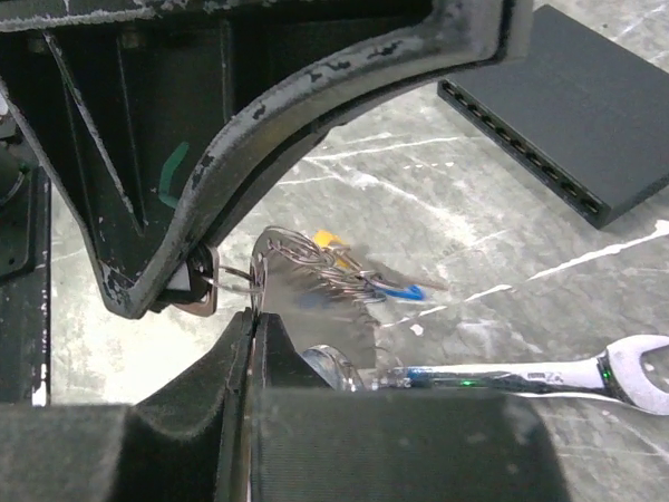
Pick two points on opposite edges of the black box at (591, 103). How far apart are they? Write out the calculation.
True size ≈ 10.5 cm
Edge pixels: (533, 173), (633, 55)
Apparent size = √((633 - 533)² + (173 - 55)²) = 155 px
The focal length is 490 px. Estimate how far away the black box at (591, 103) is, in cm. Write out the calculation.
Distance = focal length · true size / apparent size = 490 · 10.5 / 155 = 33.2 cm
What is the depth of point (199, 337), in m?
0.333
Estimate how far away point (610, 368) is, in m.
0.255
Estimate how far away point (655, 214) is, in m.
0.294
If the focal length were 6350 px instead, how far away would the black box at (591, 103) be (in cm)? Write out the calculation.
Distance = focal length · true size / apparent size = 6350 · 10.5 / 155 = 430.2 cm
